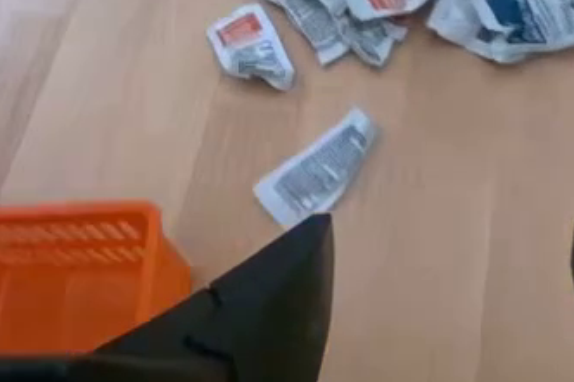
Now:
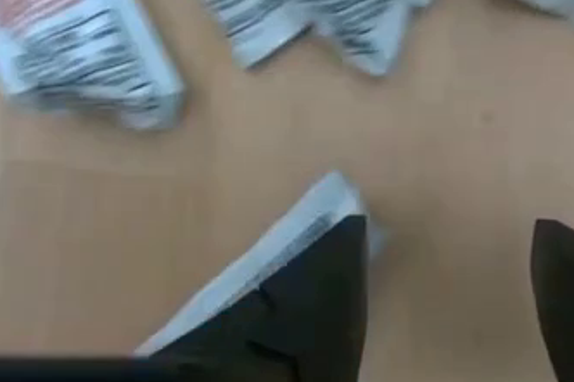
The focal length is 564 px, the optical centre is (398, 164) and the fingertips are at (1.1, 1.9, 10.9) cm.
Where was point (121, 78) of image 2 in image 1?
[271, 63]
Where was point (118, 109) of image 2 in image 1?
[269, 77]
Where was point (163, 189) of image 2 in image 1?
[283, 114]
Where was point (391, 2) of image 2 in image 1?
[385, 38]
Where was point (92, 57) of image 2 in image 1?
[260, 55]
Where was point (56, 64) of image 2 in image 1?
[247, 57]
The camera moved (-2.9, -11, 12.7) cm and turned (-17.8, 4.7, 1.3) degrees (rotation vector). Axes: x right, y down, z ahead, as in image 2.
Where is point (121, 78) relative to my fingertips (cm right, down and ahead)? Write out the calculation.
Match in image 1: (271, 63)
Lens distortion: small
Corrected for the turn = (271, 63) rotated by (17.8, -4.7, -1.3) degrees = (198, -136)
Shift in y = -136 - 78 = -214 px
Pixels from centre = -136 - 164 = -300 px
Depth = (focal length × move down - pixels from centre × move ahead) / shift = (564 × (-11) - (-300) × 12.7) / (-214) = (-6204 - (-3810)) / (-214) = -2394 / (-214) = 11.2 cm
Right of the camera = (x - centre x) × depth / focal length = (121 - 398) × 11.2 / 564 = -5.5 cm
Down from the camera = (y - centre y) × depth / focal length = (78 - 164) × 11.2 / 564 = -1.7 cm
From the fingertips = (right, down, depth) - fingertips = (-5.5, -1.7, 11.2) - (1.1, 1.9, 10.9) = (-6.6, -3.6, 0.3) cm
Between the fingers? no
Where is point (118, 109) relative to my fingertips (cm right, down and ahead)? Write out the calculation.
Match in image 1: (269, 77)
Lens distortion: small
Corrected for the turn = (269, 77) rotated by (17.8, -4.7, -1.3) degrees = (198, -119)
Shift in y = -119 - 109 = -228 px
Pixels from centre = -119 - 164 = -283 px
Depth = (focal length × move down - pixels from centre × move ahead) / shift = (564 × (-11) - (-283) × 12.7) / (-228) = (-6204 - (-3594.1)) / (-228) = -2609.9 / (-228) = 11.4 cm
Right of the camera = (x - centre x) × depth / focal length = (118 - 398) × 11.4 / 564 = -5.7 cm
Down from the camera = (y - centre y) × depth / focal length = (109 - 164) × 11.4 / 564 = -1.1 cm
From the fingertips = (right, down, depth) - fingertips = (-5.7, -1.1, 11.4) - (1.1, 1.9, 10.9) = (-6.8, -3.0, 0.5) cm
Between the fingers? no
